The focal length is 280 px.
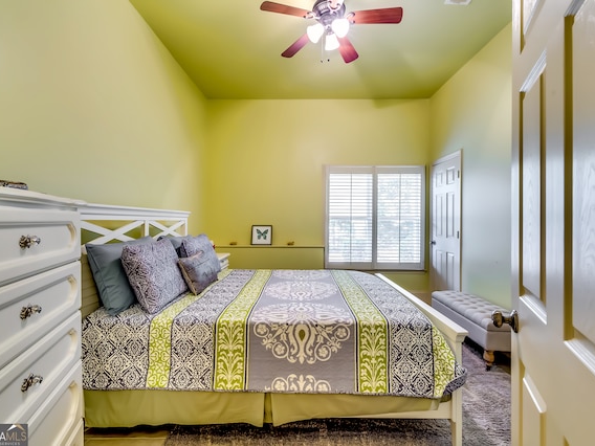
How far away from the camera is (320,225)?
4083 mm

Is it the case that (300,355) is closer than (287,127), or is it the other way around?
(300,355)

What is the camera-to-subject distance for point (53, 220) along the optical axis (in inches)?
36.3

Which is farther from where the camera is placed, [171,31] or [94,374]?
[171,31]

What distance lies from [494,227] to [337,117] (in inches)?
96.8

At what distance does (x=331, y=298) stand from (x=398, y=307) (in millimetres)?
437

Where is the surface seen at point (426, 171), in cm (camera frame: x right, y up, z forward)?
(187, 75, 400)

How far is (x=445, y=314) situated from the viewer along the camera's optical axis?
274 cm

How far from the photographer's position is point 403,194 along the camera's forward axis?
404 cm

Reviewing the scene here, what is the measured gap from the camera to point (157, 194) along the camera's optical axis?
106 inches

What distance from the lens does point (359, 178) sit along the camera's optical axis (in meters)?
4.06

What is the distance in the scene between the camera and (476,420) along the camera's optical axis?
171cm

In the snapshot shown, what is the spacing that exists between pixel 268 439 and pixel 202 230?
2.86 metres

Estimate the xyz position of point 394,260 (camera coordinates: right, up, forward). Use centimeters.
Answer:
(142, -55, 406)

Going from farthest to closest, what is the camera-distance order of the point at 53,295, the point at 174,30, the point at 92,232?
1. the point at 174,30
2. the point at 92,232
3. the point at 53,295

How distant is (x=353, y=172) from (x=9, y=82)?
3513mm

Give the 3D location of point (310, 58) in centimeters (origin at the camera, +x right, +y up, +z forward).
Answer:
(14, 176, 294)

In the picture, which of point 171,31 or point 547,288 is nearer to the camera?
point 547,288

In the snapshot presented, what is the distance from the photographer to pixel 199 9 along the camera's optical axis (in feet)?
7.45

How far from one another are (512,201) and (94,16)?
263 cm

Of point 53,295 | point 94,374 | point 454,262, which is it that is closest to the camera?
point 53,295

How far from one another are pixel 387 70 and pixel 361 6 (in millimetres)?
1105

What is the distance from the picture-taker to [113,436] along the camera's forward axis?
1553 millimetres
